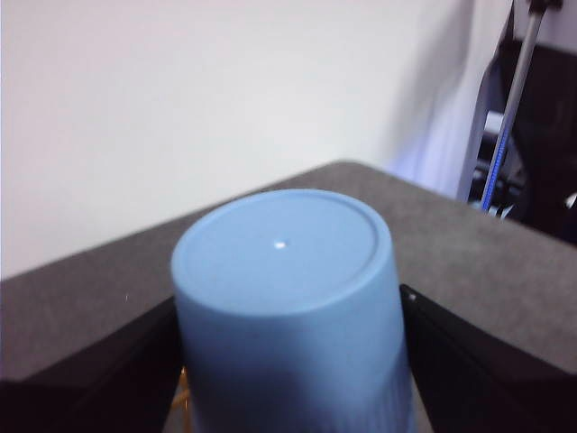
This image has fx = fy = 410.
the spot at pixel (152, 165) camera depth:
62.3 centimetres.
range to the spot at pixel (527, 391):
7.1 centimetres.
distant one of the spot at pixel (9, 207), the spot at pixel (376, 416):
The spot at pixel (9, 207).
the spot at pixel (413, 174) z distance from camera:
113.4 centimetres.
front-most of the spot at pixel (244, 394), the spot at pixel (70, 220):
The spot at pixel (244, 394).
